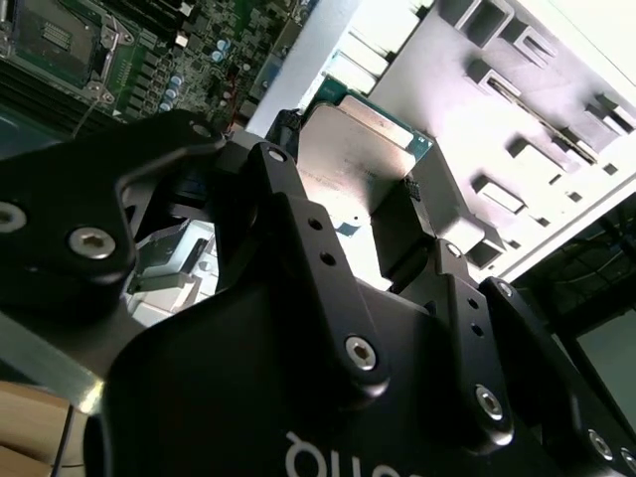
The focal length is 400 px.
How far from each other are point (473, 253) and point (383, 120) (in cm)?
33.8

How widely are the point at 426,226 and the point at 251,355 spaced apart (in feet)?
0.295

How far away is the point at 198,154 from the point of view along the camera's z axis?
0.325 ft

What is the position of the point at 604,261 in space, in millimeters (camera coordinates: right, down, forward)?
(1134, 97, 1529)

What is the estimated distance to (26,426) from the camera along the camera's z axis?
1.045m

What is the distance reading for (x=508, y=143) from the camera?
368mm

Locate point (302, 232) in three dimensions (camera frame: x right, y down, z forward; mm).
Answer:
(-3, -1, 85)

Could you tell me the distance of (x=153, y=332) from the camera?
0.063 metres

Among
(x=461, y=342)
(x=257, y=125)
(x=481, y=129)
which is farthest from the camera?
(x=481, y=129)

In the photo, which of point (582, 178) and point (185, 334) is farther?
point (582, 178)

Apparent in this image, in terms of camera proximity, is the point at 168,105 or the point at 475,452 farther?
the point at 168,105

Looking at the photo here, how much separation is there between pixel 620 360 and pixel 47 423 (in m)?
1.704

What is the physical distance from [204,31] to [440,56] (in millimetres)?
190

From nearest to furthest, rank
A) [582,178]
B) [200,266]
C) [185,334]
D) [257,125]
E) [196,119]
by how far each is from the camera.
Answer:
[185,334] → [196,119] → [257,125] → [200,266] → [582,178]

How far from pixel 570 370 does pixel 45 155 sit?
0.132 meters

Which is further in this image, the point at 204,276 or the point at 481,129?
the point at 481,129

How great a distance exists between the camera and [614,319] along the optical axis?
126.6 cm

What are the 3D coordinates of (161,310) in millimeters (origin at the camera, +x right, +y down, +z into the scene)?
(-110, 52, 279)

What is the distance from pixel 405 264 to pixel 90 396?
0.335 ft

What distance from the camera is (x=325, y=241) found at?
0.286 ft

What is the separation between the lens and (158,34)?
11.81 inches

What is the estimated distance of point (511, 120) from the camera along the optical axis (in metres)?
0.354

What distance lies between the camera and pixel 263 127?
0.190 m
